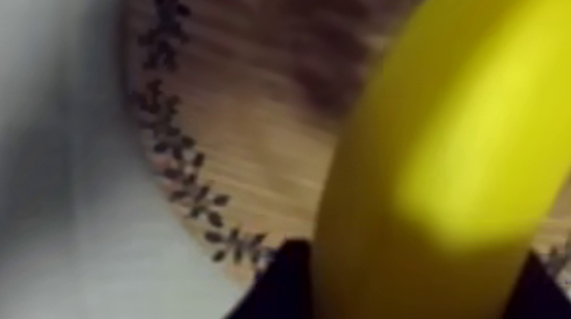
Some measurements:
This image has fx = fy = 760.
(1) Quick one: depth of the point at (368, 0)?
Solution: 34.7 cm
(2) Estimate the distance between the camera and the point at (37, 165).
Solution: 34.8 cm
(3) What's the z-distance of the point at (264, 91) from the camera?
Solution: 35.1 cm
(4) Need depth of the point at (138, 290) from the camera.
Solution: 37.0 cm
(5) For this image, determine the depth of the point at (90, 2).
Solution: 33.2 cm
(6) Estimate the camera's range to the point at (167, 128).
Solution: 34.2 cm
